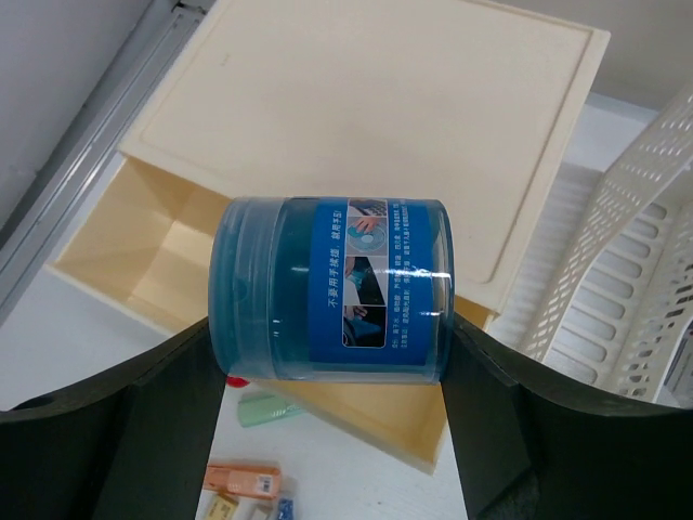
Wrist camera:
The width of the blue-capped jar is 6.9cm.
